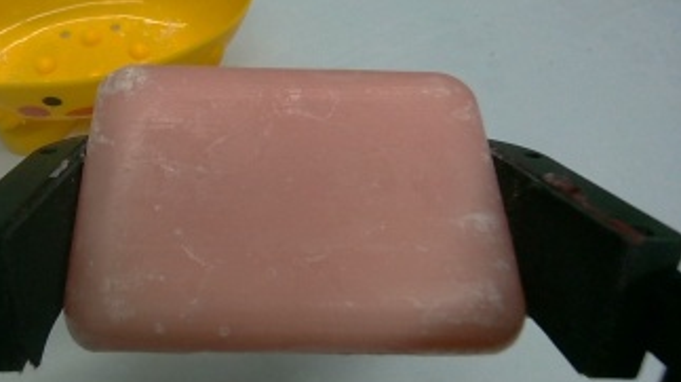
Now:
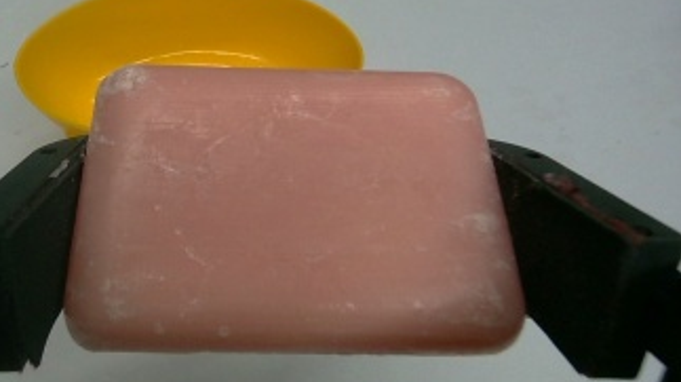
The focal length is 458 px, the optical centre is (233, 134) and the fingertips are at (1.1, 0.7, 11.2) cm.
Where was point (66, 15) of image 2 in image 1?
out of view
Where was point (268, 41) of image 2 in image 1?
out of view
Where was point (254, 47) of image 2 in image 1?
out of view
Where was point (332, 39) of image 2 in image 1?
out of view
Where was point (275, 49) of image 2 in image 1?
out of view
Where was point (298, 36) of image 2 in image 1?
out of view
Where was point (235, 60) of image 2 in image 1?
[126, 10]
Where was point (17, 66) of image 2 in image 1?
out of view
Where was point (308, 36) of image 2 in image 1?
out of view
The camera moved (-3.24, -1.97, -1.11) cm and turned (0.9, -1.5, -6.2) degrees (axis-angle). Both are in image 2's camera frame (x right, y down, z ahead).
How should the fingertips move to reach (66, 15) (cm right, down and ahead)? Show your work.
In image 1: out of view, so can't triangulate
Depth by eye ≈ 17.3 cm
Right of the camera = (x - centre x) · depth / focal length = (66 - 233) · 17.3 / 458 = -6.3 cm
Down from the camera = (y - centre y) · depth / focal length = (15 - 134) · 17.3 / 458 = -4.5 cm
From the fingertips = (right, down, depth) - fingertips = (-6.3, -4.5, 17.3) - (1.1, 0.7, 11.2) = (-7.4, -5.2, 6.1) cm
Between the fingers? no
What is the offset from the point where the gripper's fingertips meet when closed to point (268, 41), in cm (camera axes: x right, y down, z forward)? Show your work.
In image 1: out of view, so can't triangulate
Depth by eye ≈ 20.0 cm
Right of the camera = (x - centre x) · depth / focal length = (268 - 233) · 20.0 / 458 = 1.5 cm
Down from the camera = (y - centre y) · depth / focal length = (41 - 134) · 20.0 / 458 = -4.1 cm
From the fingertips = (right, down, depth) - fingertips = (1.5, -4.1, 20.0) - (1.1, 0.7, 11.2) = (0.4, -4.8, 8.8) cm
Between the fingers? no
